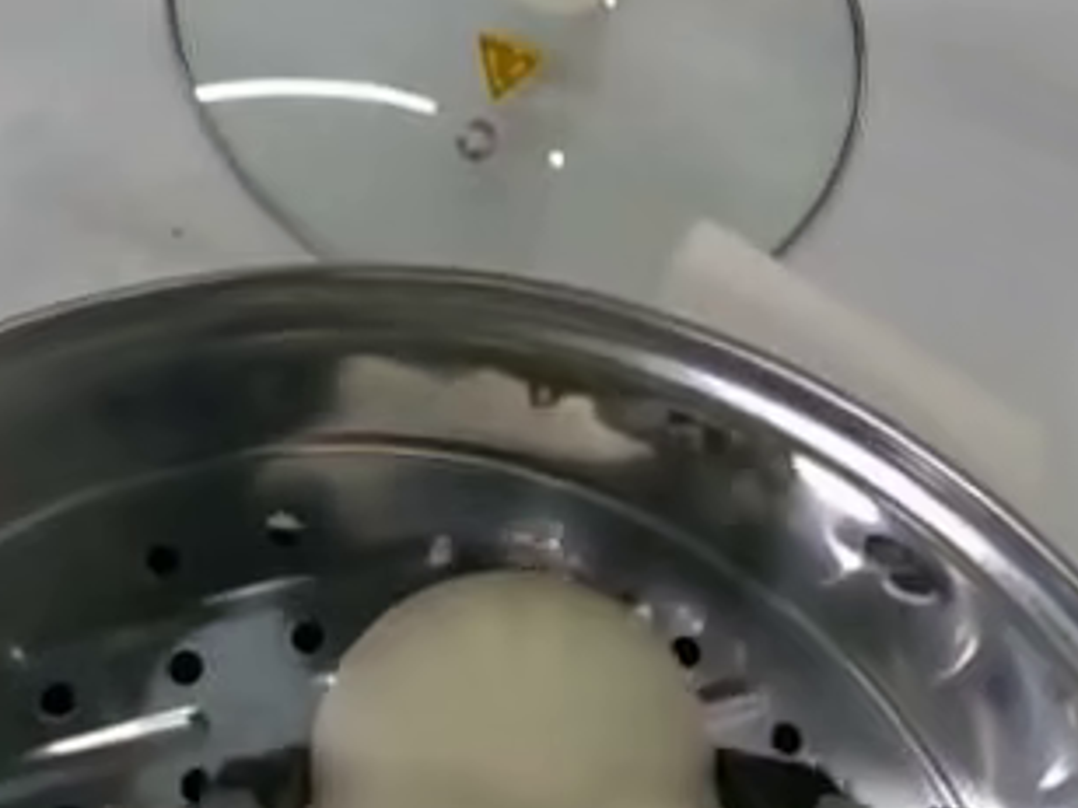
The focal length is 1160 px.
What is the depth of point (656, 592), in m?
0.24
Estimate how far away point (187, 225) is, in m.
0.42
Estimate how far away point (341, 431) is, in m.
0.23
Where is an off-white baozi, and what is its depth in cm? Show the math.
Pixel: (502, 729)
Endpoints: (313, 725), (708, 725)
Apparent size = 708 - 313 = 395 px
Real size: about 7.9 cm
Depth = focal length * real size / apparent size = 1160 * 7.9 / 395 = 23.2 cm
